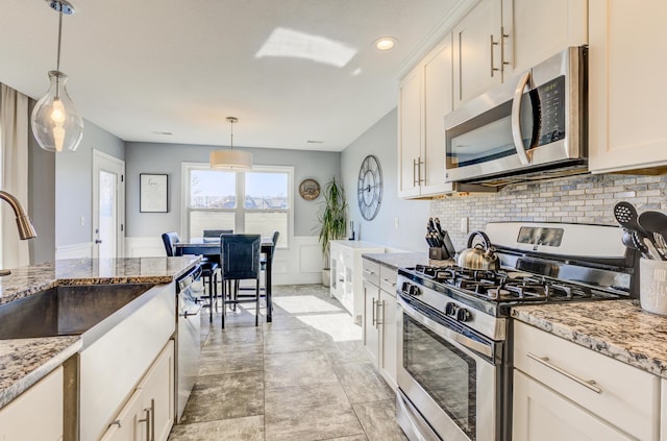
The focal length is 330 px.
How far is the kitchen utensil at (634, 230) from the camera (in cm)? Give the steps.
Endpoints: (617, 202), (647, 252)
Physical size: about 18.9 cm
Size in the image = sqrt((647 - 617)^2 + (252 - 202)^2) = 58 px
Depth = focal length * physical size / size in the image = 330 * 18.9 / 58 = 107.5 cm
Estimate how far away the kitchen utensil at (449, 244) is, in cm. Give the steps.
Endpoints: (443, 231), (455, 257)
Physical size: about 22.2 cm
Size in the image = sqrt((455 - 443)^2 + (257 - 231)^2) = 29 px
Depth = focal length * physical size / size in the image = 330 * 22.2 / 29 = 252.6 cm
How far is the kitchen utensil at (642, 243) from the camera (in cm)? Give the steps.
Endpoints: (632, 231), (652, 258)
Physical size: about 11.0 cm
Size in the image = sqrt((652 - 632)^2 + (258 - 231)^2) = 34 px
Depth = focal length * physical size / size in the image = 330 * 11.0 / 34 = 106.8 cm
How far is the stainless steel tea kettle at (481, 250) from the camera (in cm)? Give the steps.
Endpoints: (456, 259), (499, 259)
Physical size: about 22.9 cm
Size in the image = 499 - 456 = 43 px
Depth = focal length * physical size / size in the image = 330 * 22.9 / 43 = 175.7 cm
